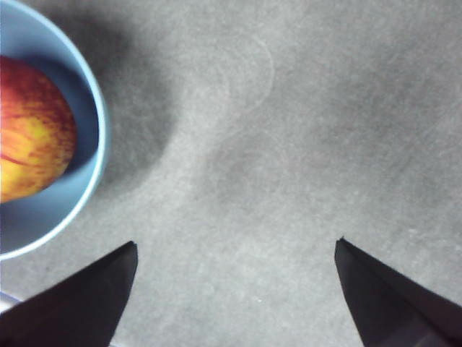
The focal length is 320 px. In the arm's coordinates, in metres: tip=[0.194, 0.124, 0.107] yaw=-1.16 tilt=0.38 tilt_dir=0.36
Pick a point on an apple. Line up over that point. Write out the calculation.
Apple: at (29, 130)
Spot straight below the gripper: (234, 218)
Offset right in the picture ≈ -0.090 m
Offset up in the picture ≈ 0.047 m
Picture right, in the arm's axes = (cos(yaw), sin(yaw)) = (cos(-1.16), sin(-1.16)) = (0.399, -0.917)
Picture up, in the arm's axes = (-sin(yaw), cos(yaw)) = (0.917, 0.399)
Move = offset right × picture right + offset up × picture up = -0.090 × (0.399, -0.917) + 0.047 × (0.917, 0.399) = (0.007, 0.101) m
New position = tip + move = (0.194, 0.124) + (0.007, 0.101) = (0.201, 0.225) m
Length of the move = √(0.007² + 0.101²) = 0.101 m
Lined up before moving (within 0.02 m)? 0.101 ≥ 0.02, so no
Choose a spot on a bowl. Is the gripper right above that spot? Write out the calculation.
Bowl: at (84, 109)
Spot straight below the gripper: (234, 218)
Offset right in the picture ≈ -0.090 m
Offset up in the picture ≈ 0.066 m
Picture right, in the arm's axes = (cos(yaw), sin(yaw)) = (cos(-1.16), sin(-1.16)) = (0.399, -0.917)
Picture up, in the arm's axes = (-sin(yaw), cos(yaw)) = (0.917, 0.399)
Move = offset right × picture right + offset up × picture up = -0.090 × (0.399, -0.917) + 0.066 × (0.917, 0.399) = (0.025, 0.109) m
New position = tip + move = (0.194, 0.124) + (0.025, 0.109) = (0.219, 0.233) m
Length of the move = √(0.025² + 0.109²) = 0.112 m
Lined up (within 0.02 m)? 0.112 ≥ 0.02, so no
